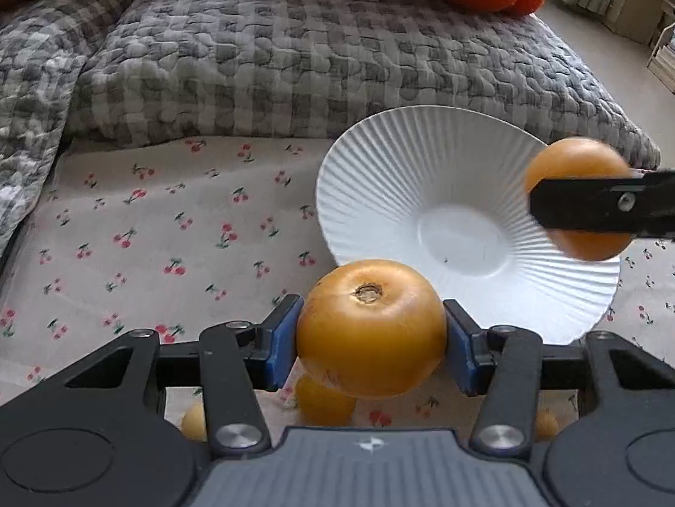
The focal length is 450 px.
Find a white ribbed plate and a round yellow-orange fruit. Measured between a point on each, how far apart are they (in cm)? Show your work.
White ribbed plate: pixel (422, 187), depth ≈ 32.2 cm
Round yellow-orange fruit: pixel (372, 324), depth ≈ 12.2 cm
Gap in the image plane ≈ 5.9 cm
Depth gap = 32.2 - 12.2 = 20.0 cm
Straight-line distance = sqrt(gap in the image plane^2 + depth gap^2) = sqrt(5.9^2 + 20.0^2) = 20.9 cm
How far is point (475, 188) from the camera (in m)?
0.334
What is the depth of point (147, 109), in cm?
30.5
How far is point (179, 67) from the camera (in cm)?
30.6
